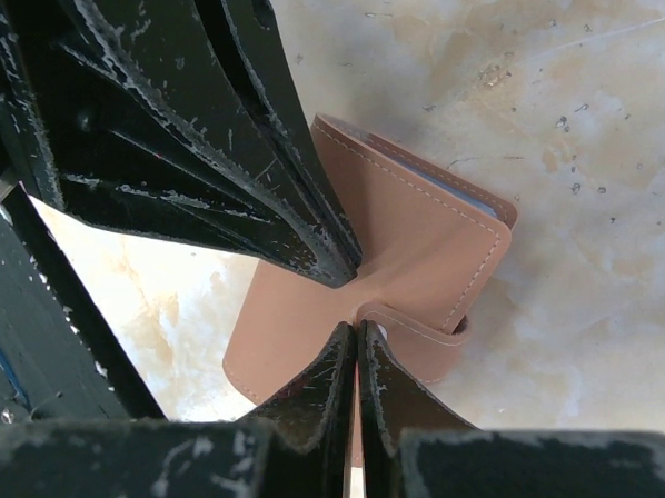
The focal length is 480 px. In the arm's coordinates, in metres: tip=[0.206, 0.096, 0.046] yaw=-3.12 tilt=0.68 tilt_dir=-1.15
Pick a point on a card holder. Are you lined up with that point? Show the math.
Card holder: at (430, 223)
Where the gripper would land if lowered straight down: (388, 297)
Gap right in the picture ≈ 0.021 m
Gap up in the picture ≈ 0.034 m
Picture right, in the arm's axes = (cos(yaw), sin(yaw)) = (cos(-3.12), sin(-3.12)) = (-1.000, -0.022)
Picture up, in the arm's axes = (-sin(yaw), cos(yaw)) = (0.022, -1.000)
Move = gap right * picture right + gap up * picture up = 0.021 * (-1.000, -0.022) + 0.034 * (0.022, -1.000) = (-0.020, -0.034) m
New position = tip + move = (0.206, 0.096) + (-0.020, -0.034) = (0.186, 0.062) m
Length of the move = sqrt((-0.020)^2 + (-0.034)^2) = 0.039 m
Lined up (within 0.02 m)? 0.039 >= 0.02, so no
